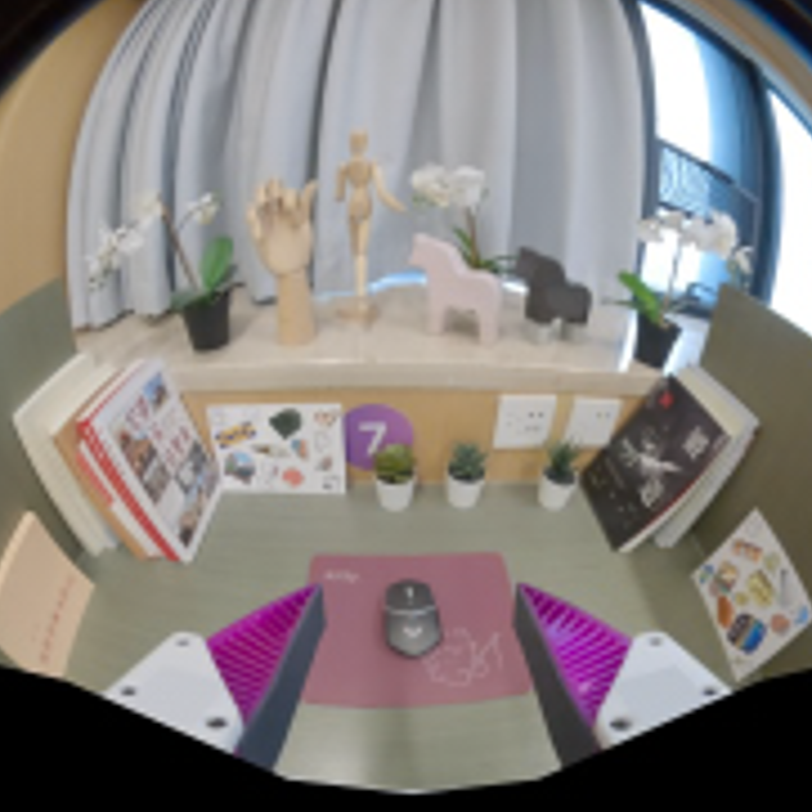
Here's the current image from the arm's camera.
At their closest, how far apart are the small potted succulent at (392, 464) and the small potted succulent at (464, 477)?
About 50 mm
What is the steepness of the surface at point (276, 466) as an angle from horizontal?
About 81°
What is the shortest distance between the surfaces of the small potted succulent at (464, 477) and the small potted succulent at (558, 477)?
About 92 mm
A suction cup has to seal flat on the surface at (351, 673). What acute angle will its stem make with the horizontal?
About 90°
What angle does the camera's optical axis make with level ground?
About 31°
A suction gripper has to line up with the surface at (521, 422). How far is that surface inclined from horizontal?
About 86°
